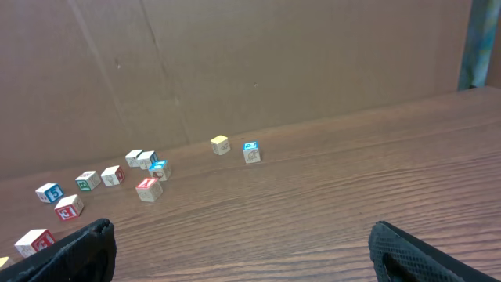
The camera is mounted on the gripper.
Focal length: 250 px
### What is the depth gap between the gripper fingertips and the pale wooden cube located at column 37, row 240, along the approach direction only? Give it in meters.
Around 0.206 meters to go.

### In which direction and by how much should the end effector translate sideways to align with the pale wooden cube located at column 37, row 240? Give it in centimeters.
From here, 31.7 centimeters to the left.

